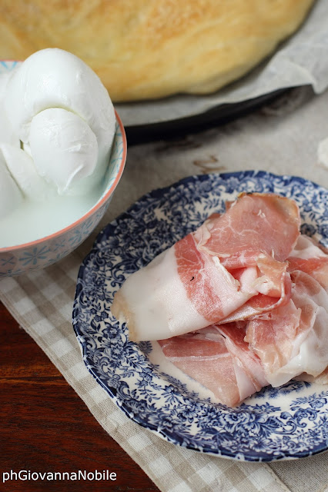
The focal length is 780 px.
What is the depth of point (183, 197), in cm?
58.3
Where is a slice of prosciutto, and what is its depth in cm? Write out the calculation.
Pixel: (214, 271)
Opposite edges: (128, 325), (299, 221)
Span in the image = sqrt((299 - 128)**2 + (325 - 221)**2) = 200 px
Physical span ~ 13.0 cm
Depth = focal length * physical span / span in the image = 780 * 13.0 / 200 = 50.7 cm
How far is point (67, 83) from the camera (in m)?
0.483
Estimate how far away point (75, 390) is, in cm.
48.6
